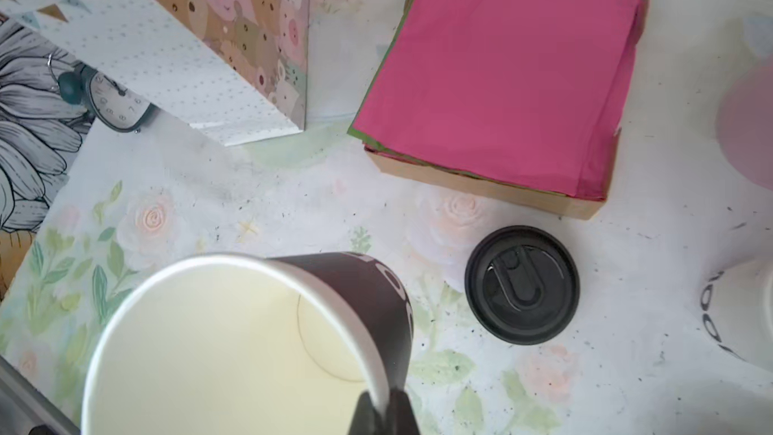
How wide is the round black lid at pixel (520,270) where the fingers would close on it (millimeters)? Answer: 88 mm
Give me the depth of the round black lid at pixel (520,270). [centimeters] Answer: 31.1 cm
